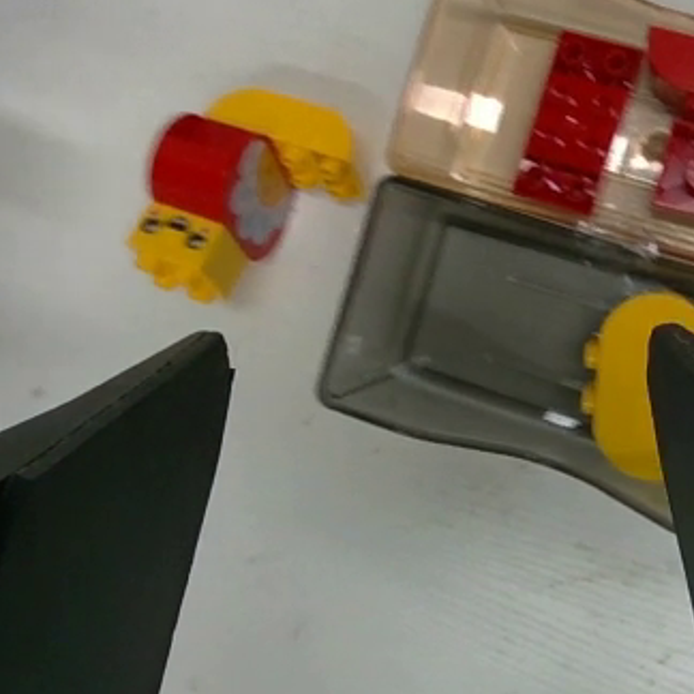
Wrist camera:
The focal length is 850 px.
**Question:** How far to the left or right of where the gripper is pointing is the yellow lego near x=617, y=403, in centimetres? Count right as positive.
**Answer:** +5.7

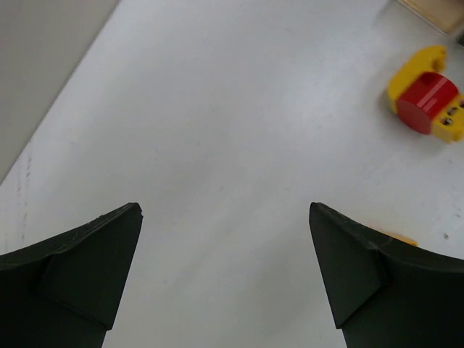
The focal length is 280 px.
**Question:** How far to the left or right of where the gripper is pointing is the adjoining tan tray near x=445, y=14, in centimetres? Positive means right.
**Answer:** +22.2

